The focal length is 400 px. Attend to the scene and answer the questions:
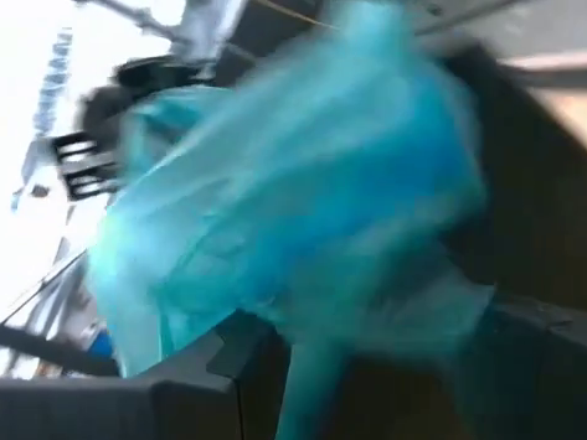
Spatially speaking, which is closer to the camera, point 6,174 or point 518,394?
point 518,394

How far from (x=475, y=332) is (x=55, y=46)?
4570 mm

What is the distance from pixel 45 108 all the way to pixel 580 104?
4483 millimetres

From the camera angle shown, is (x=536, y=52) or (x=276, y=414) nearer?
(x=276, y=414)

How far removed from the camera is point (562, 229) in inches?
7.39

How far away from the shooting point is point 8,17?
3291 millimetres

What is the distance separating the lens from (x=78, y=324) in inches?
191.45

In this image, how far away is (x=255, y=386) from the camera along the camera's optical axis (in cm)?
6.6

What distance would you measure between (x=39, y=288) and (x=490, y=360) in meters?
5.640

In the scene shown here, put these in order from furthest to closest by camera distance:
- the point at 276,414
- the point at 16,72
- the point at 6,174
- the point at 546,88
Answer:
1. the point at 6,174
2. the point at 16,72
3. the point at 546,88
4. the point at 276,414

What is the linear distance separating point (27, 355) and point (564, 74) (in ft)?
2.940

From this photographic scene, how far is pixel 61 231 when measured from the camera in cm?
471.0

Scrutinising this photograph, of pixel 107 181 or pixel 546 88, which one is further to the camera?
pixel 546 88

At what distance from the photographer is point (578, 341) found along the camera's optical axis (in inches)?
2.03

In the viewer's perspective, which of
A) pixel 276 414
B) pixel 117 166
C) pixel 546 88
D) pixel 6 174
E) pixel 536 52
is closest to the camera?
pixel 276 414

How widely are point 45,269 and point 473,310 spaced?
552.6 cm

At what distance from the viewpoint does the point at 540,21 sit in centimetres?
198.1

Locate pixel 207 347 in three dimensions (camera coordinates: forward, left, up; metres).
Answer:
(0.067, 0.014, -0.021)

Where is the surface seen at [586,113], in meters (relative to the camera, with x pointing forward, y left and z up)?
(0.381, -0.293, 0.107)

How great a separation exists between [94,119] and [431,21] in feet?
13.397

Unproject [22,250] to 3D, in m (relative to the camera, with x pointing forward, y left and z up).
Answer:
(4.448, 2.903, -0.334)

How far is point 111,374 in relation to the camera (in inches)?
28.90

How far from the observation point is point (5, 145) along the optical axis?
3831 millimetres
